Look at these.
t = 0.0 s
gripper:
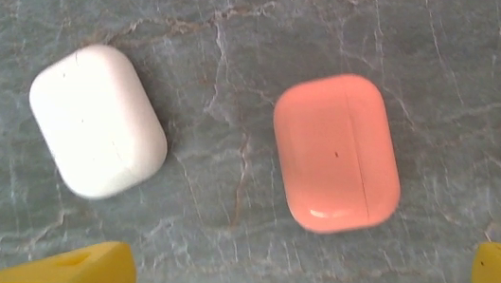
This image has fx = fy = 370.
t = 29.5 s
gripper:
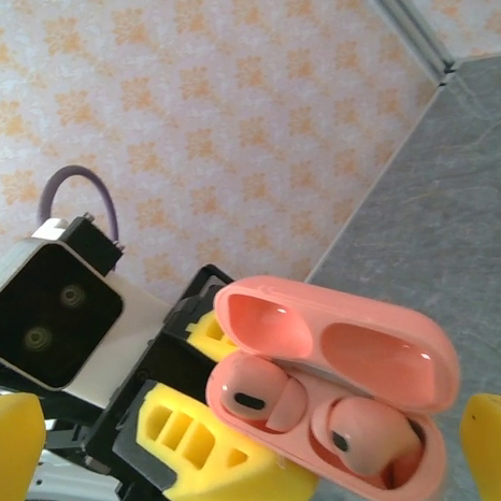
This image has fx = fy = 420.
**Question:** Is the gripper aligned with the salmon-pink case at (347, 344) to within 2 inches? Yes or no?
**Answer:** yes

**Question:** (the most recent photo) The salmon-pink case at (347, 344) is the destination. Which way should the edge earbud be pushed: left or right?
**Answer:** right

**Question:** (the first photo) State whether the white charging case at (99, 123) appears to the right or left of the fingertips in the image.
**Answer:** left

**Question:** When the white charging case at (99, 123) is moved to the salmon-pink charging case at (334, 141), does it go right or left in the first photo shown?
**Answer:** right

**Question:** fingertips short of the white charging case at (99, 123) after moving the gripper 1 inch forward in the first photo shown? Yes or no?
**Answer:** yes

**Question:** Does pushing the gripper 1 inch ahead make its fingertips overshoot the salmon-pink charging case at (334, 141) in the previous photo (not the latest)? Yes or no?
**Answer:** no

